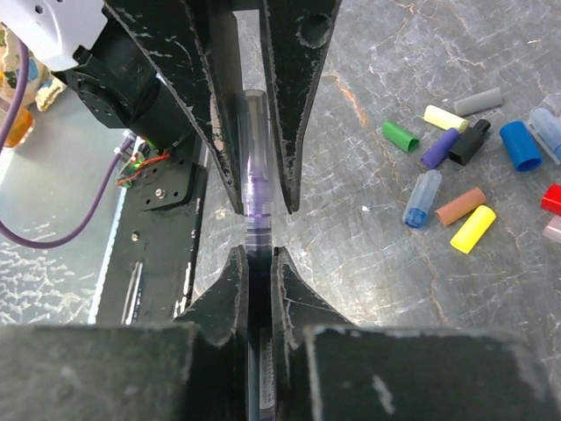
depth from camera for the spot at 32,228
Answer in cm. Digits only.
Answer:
52
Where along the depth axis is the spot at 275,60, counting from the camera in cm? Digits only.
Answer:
10
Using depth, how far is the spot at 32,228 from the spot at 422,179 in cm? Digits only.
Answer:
51
